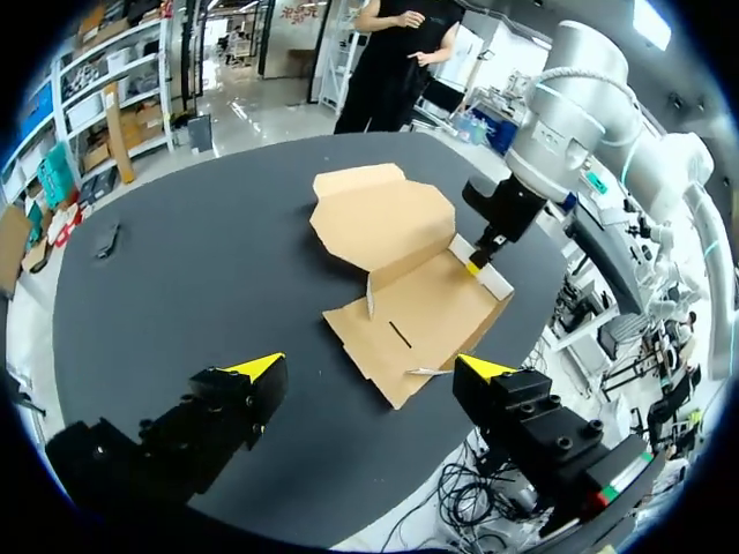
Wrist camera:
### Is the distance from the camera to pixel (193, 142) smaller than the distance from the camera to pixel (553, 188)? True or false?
false

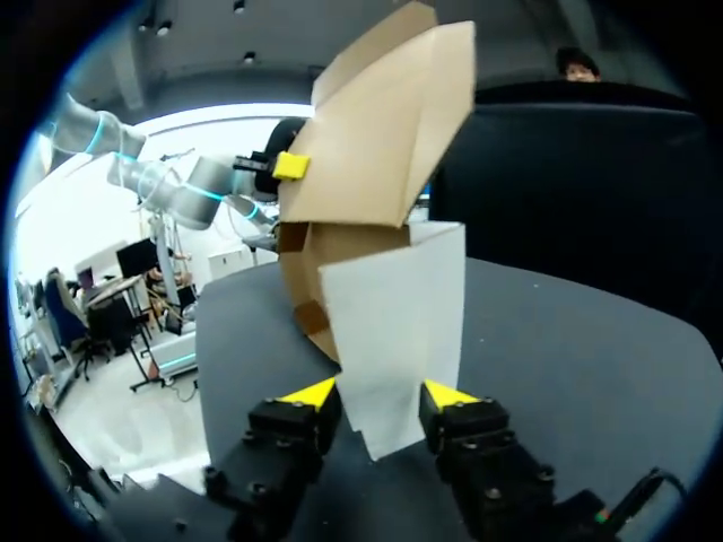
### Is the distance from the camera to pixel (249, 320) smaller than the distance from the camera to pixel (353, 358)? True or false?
false

